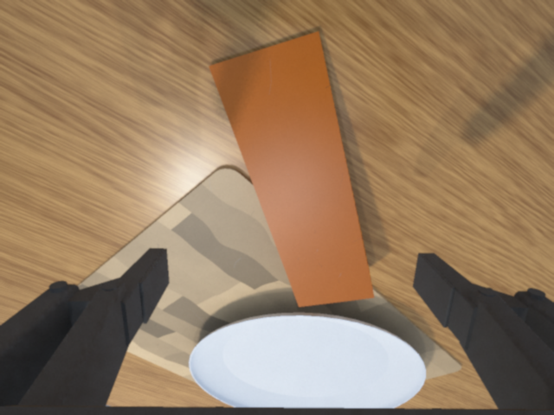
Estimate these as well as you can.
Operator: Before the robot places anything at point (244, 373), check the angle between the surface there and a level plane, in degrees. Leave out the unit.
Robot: 0
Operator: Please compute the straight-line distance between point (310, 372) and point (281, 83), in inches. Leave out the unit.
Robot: 10.0
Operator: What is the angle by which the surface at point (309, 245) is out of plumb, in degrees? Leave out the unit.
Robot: 82
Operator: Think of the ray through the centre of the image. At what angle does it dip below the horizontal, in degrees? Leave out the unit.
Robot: 49
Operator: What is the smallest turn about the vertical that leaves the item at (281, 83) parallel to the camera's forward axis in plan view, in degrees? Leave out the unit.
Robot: 22
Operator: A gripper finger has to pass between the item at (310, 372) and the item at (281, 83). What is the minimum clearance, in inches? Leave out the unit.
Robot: 0.6
